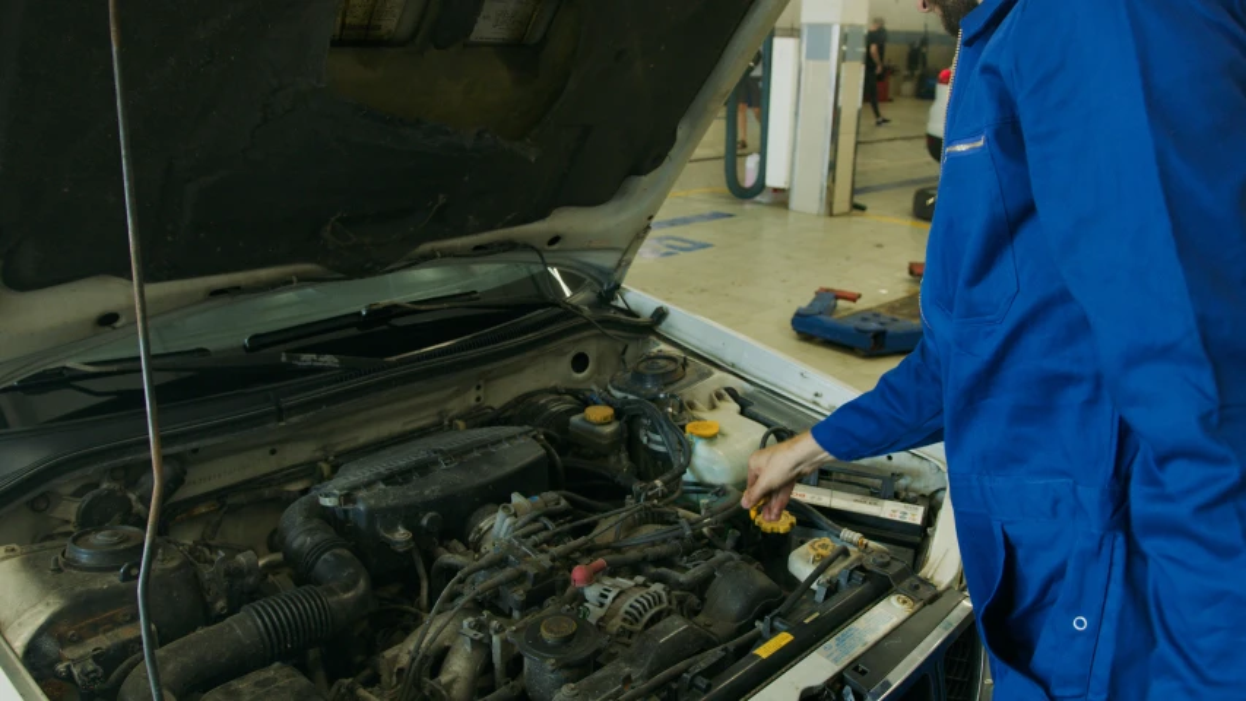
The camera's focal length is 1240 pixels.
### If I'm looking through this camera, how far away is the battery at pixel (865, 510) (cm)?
Close to 198.4 cm.

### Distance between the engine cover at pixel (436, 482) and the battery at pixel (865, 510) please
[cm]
They're about 68.3 cm apart.

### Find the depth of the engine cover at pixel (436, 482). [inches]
The camera is 74.5 in from the engine cover at pixel (436, 482).

